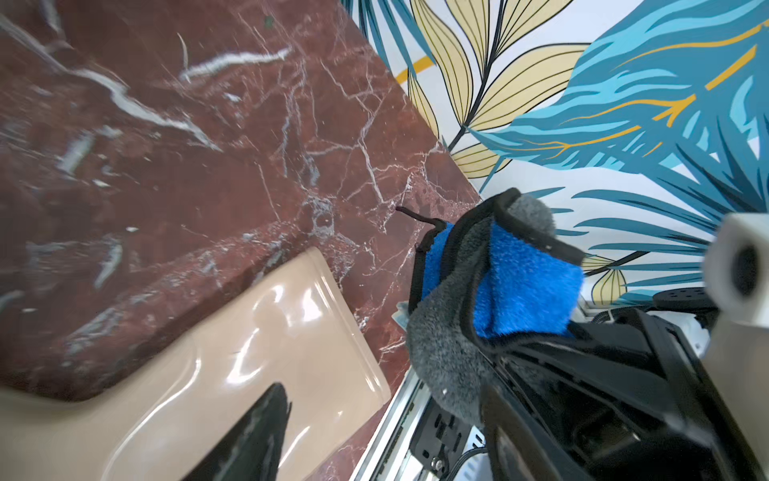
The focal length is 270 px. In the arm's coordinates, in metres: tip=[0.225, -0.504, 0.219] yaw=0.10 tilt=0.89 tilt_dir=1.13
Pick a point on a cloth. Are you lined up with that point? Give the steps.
Cloth: at (521, 291)
Where the gripper would land, going straight down: (272, 345)
Gap right in the image ≈ 0.068 m
Gap up in the image ≈ 0.034 m
Image right, in the arm's axes = (cos(yaw), sin(yaw)) = (cos(0.10), sin(0.10)) = (0.995, 0.100)
Image up, in the arm's axes = (-sin(yaw), cos(yaw)) = (-0.100, 0.995)
Move = gap right · image right + gap up · image up = 0.068 · (0.995, 0.100) + 0.034 · (-0.100, 0.995) = (0.064, 0.041) m
Target = tip + move = (0.225, -0.504) + (0.064, 0.041) = (0.289, -0.463) m
Distance to move = √(0.064² + 0.041²) = 0.076 m
Lined up (within 0.02 m)? 0.076 ≥ 0.02, so no
